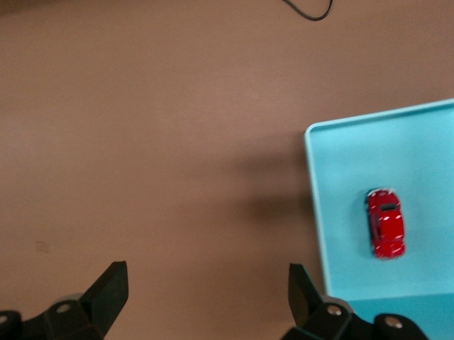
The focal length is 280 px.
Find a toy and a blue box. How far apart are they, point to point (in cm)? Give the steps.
Toy: pixel (385, 216), depth ≈ 40.1 cm
Blue box: pixel (399, 149), depth ≈ 41.8 cm
Gap in the image plane ≈ 10.6 cm
Depth gap = 41.8 - 40.1 = 1.7 cm
Distance = sqrt(gap in the image plane^2 + depth gap^2) = sqrt(10.6^2 + 1.7^2) = 10.7 cm
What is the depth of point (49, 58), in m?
0.47
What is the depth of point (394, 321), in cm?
9.5
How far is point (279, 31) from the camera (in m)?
0.42
